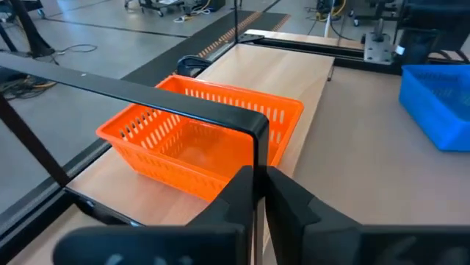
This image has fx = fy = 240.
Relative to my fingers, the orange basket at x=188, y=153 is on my left.
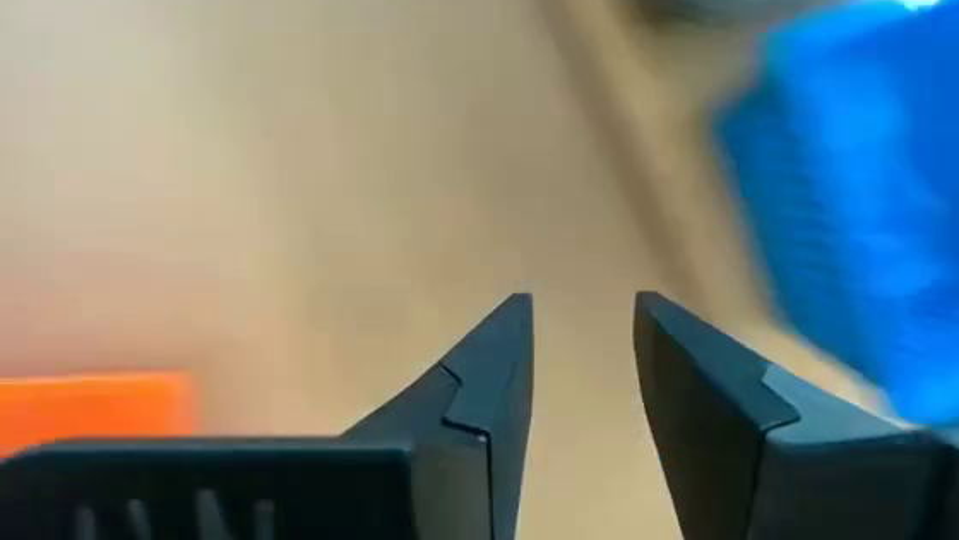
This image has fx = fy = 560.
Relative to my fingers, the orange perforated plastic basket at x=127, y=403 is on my left.
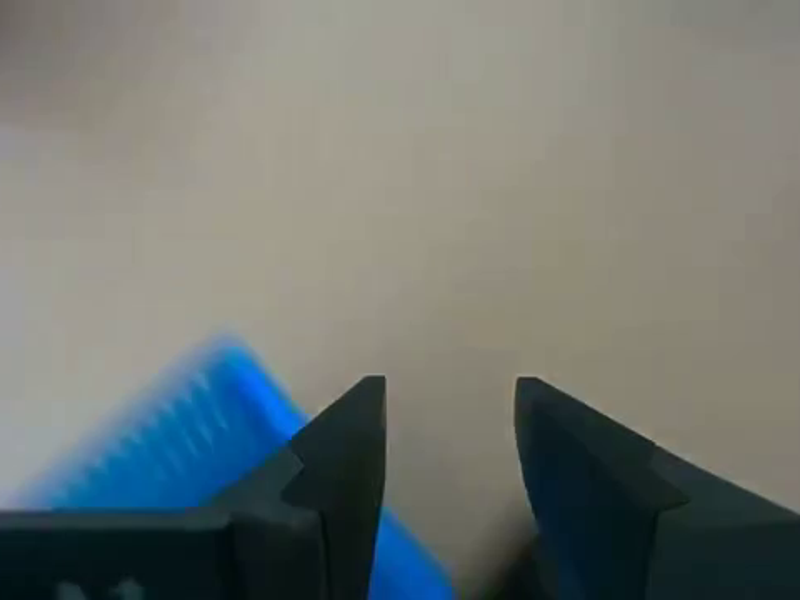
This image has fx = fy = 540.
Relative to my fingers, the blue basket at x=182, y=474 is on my left.
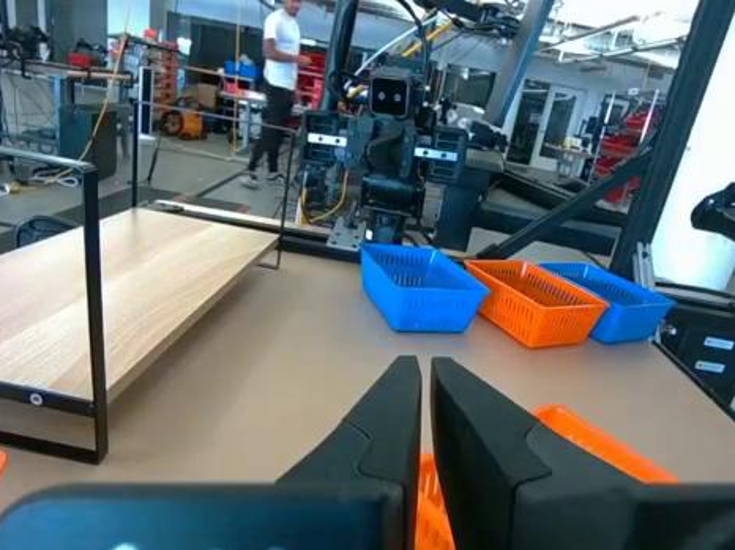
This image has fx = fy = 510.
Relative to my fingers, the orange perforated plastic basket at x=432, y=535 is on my right.
